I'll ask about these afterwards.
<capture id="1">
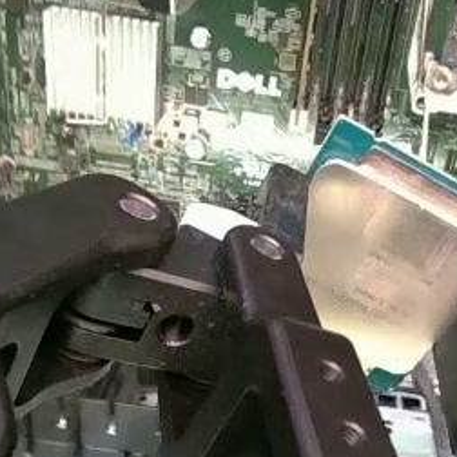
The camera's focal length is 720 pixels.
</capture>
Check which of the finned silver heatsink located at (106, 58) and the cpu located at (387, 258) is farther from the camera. finned silver heatsink
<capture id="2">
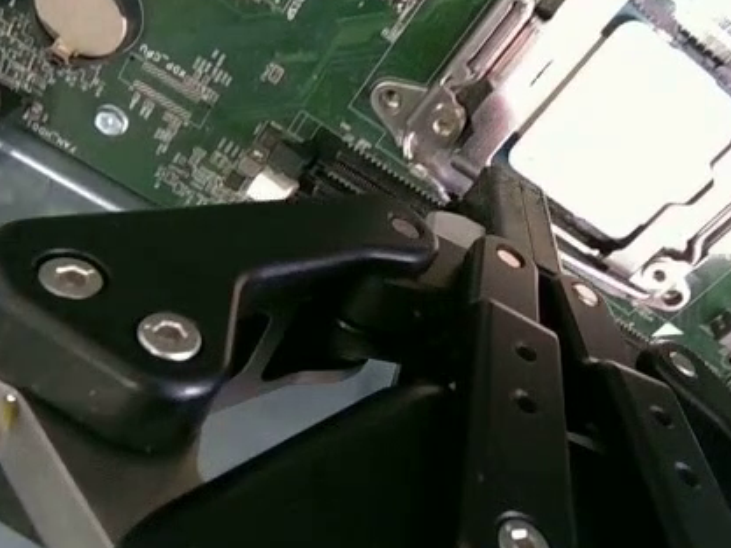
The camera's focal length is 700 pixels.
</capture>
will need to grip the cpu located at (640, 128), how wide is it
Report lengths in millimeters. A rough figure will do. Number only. 43
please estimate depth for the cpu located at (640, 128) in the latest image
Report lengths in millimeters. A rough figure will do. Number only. 157
